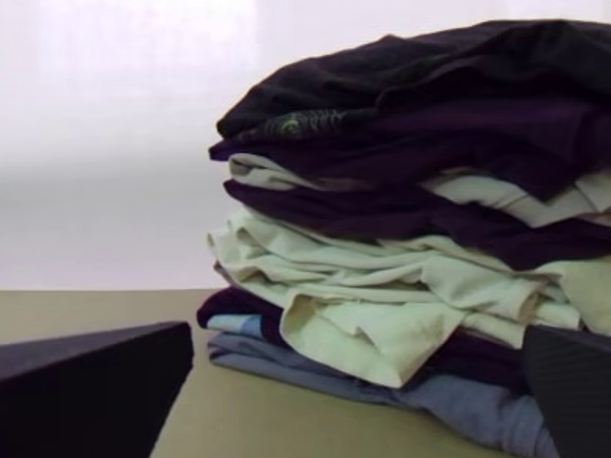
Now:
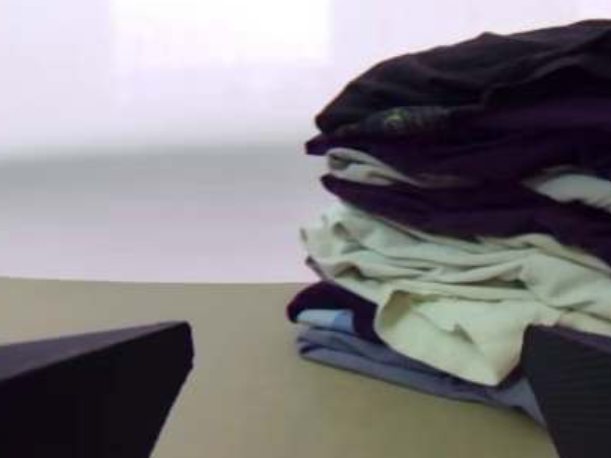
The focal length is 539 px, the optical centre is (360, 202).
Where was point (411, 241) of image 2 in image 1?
[314, 245]
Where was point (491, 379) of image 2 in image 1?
[396, 381]
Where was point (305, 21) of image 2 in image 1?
[216, 26]
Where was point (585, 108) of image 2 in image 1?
[479, 109]
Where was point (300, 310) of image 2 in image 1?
[210, 315]
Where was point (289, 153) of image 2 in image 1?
[193, 163]
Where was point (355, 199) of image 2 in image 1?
[257, 204]
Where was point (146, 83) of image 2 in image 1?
[60, 91]
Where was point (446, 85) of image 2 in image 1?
[343, 89]
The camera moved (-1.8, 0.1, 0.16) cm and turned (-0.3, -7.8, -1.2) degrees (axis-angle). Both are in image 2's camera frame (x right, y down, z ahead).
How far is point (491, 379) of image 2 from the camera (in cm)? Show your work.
Same point in image 1: (396, 381)
Lens distortion: too large to triangulate
Depth ≈ 30.4 cm
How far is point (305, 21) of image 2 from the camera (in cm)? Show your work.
Same point in image 1: (216, 26)
Lens distortion: too large to triangulate
Depth ≈ 58.3 cm
